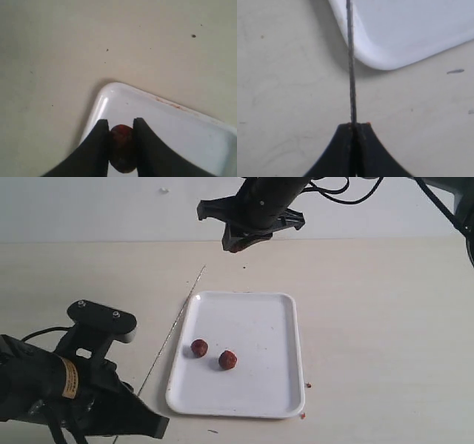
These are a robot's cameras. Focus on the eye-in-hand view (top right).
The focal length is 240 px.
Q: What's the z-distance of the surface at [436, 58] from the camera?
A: About 18.5 centimeters.
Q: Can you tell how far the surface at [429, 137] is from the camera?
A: That's 17.9 centimeters.
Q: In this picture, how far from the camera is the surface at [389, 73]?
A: 18.2 centimeters.
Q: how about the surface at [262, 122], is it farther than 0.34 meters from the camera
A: No.
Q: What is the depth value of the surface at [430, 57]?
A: Its depth is about 18.5 centimeters.
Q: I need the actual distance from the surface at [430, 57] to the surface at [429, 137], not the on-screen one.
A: Roughly 6.1 centimeters.
